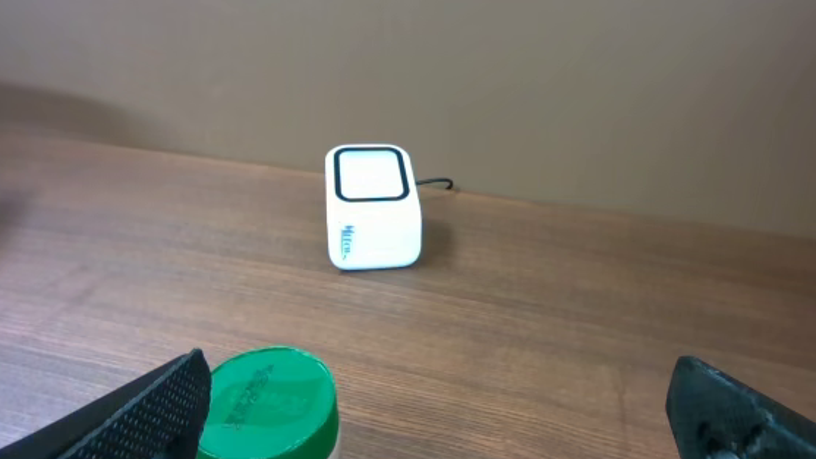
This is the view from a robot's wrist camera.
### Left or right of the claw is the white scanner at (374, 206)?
I'd say left.

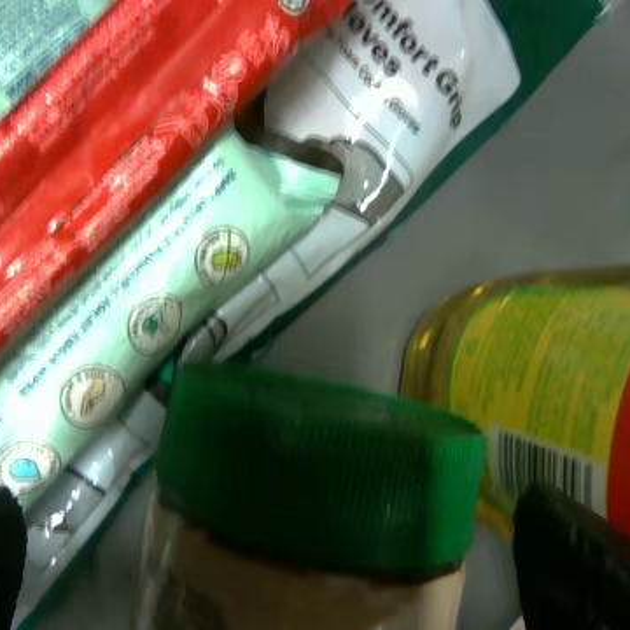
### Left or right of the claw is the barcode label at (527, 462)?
I'd say right.

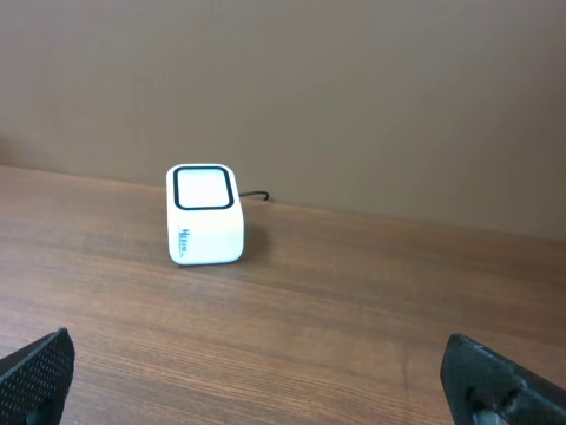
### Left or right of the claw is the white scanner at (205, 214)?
I'd say left.

